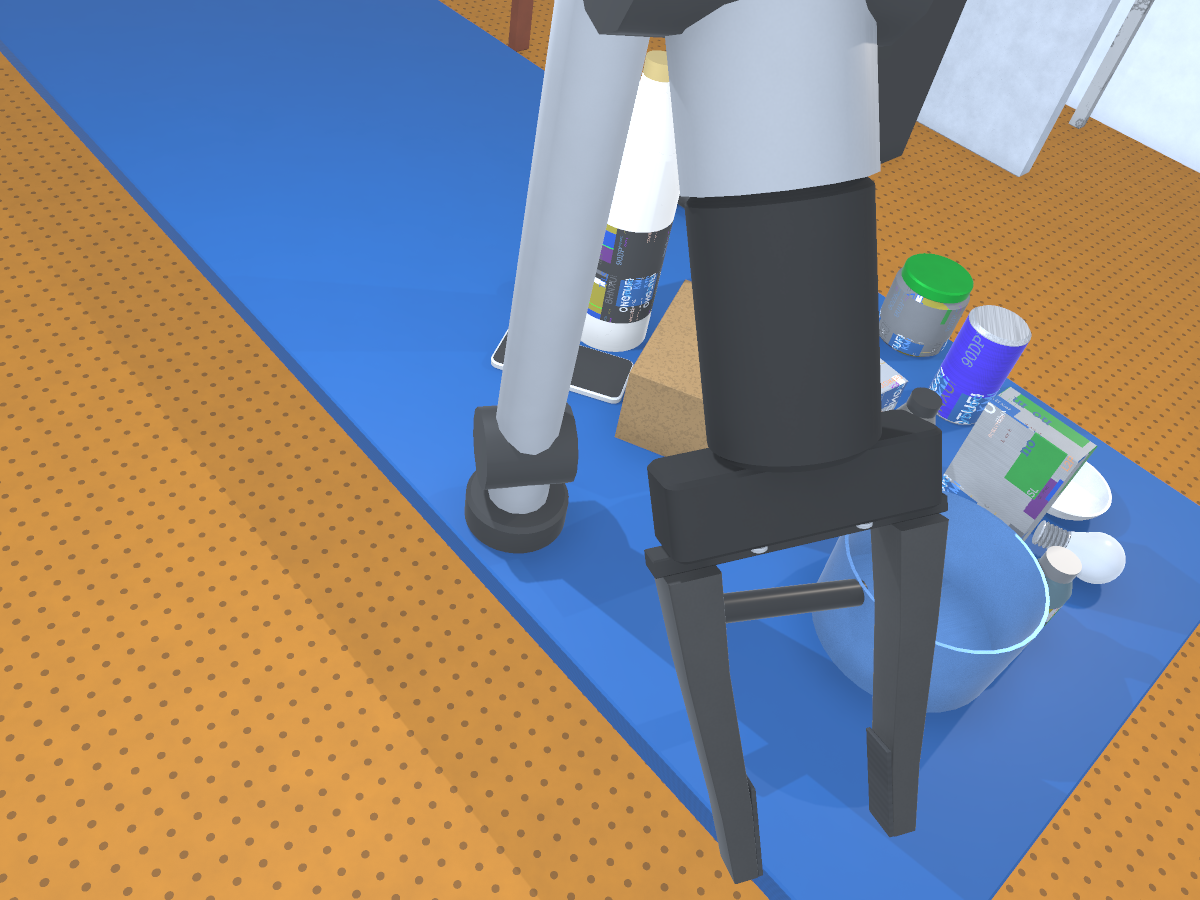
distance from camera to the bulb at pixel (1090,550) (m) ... 0.870
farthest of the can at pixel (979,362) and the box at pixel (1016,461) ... can
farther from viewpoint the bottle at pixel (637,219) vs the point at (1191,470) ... point at (1191,470)
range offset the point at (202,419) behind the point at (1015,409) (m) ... 0.878
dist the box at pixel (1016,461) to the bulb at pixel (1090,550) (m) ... 0.146
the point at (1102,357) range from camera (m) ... 2.255
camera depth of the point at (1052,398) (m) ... 2.109
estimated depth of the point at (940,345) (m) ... 1.098
